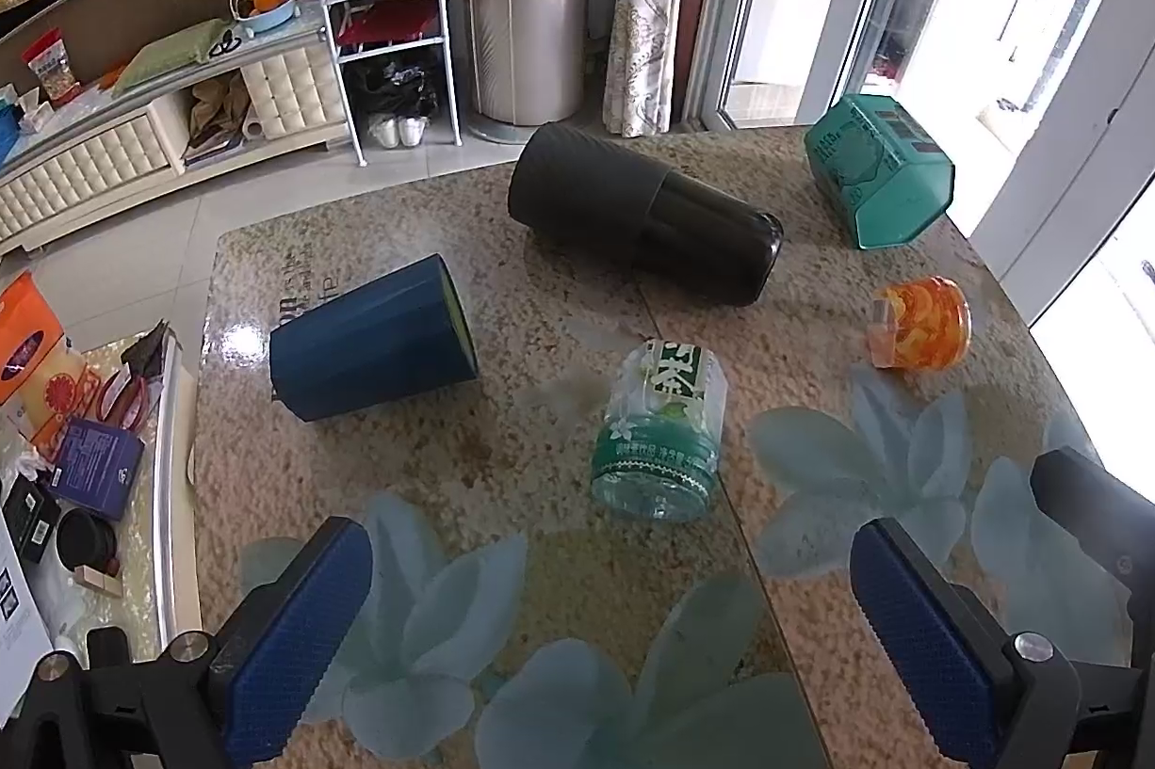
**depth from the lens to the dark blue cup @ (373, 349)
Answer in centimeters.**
29.5 cm

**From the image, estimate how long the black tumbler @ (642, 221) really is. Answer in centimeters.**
18.0 cm

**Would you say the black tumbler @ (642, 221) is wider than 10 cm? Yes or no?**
No

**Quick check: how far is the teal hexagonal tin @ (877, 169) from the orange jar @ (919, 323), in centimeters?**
12.4 cm

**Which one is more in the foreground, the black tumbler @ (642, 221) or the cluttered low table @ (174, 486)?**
The black tumbler

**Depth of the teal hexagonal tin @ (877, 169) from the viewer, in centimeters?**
38.3 cm

